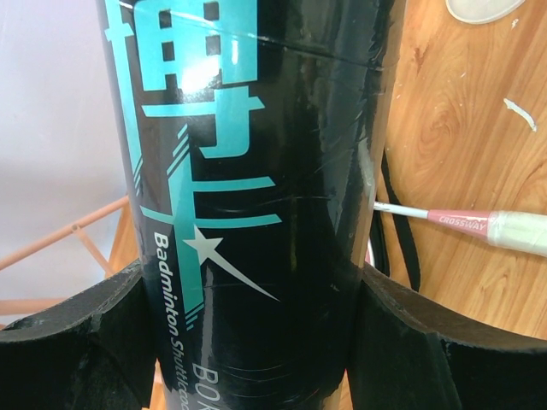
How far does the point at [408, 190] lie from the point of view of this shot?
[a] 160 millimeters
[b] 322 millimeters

b

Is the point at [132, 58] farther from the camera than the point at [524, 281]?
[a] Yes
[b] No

b

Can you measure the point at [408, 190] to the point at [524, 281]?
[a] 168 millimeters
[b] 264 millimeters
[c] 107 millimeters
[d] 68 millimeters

c

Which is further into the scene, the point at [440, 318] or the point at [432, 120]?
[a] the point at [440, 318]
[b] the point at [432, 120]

b

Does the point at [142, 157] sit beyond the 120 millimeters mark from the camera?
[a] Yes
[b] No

b

